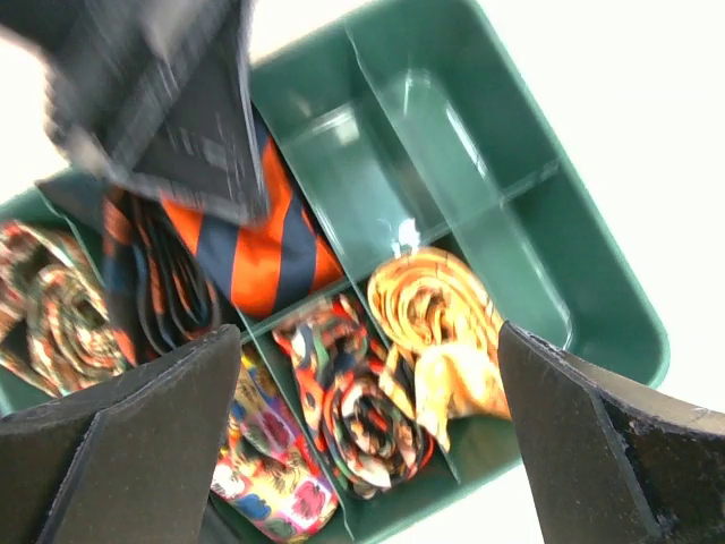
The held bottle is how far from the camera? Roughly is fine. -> I don't see a held bottle.
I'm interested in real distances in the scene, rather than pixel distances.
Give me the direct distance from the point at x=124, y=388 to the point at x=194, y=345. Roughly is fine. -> 3 centimetres
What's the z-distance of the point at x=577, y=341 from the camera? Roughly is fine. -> 29 centimetres
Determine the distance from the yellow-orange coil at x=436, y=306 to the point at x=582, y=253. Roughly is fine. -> 9 centimetres
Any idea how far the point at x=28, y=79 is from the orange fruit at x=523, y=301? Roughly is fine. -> I can't spot any orange fruit.
